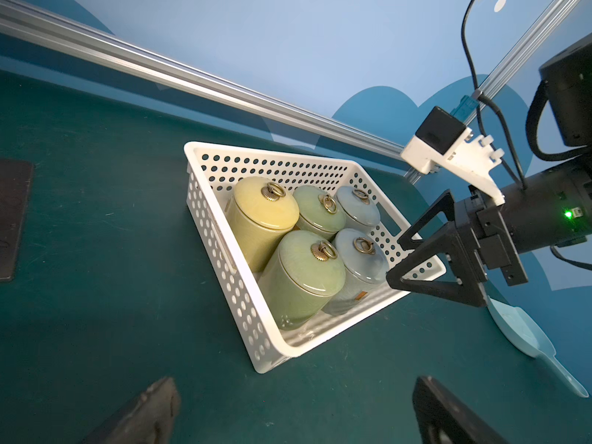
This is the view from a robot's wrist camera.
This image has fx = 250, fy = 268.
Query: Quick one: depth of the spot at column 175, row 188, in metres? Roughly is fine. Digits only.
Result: 0.34
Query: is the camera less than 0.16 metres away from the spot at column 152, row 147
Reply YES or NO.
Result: NO
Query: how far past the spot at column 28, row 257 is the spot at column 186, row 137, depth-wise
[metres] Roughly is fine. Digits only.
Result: 0.21
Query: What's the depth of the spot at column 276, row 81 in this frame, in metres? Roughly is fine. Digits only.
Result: 0.50
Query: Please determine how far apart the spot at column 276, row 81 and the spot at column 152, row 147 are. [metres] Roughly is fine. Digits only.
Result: 0.26
